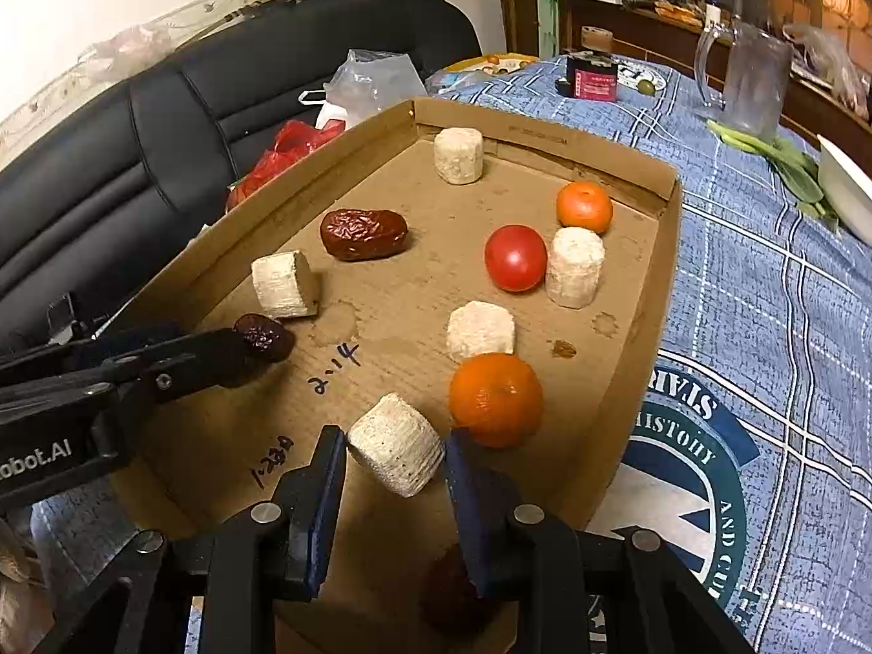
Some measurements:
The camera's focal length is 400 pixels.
Query: If the tomato at column 514, row 257 were nudged slightly rightward in the image, would it get farther sideways from the red date?
Result: yes
Query: Suppose the red date leans over sideways onto the tomato at column 514, row 257. Which side of the red date should be propped, left or right, camera's view?
Result: right
Query: In a NumPy image array indexed as img[row, col] with row 0 at the top, is the row index of the white chunk larger than that of the red date?
Result: yes
Query: If you convert top-origin pixel y to y-up coordinates using y' = height - y, which has the smaller y', the red date or the white chunk?
Result: the white chunk
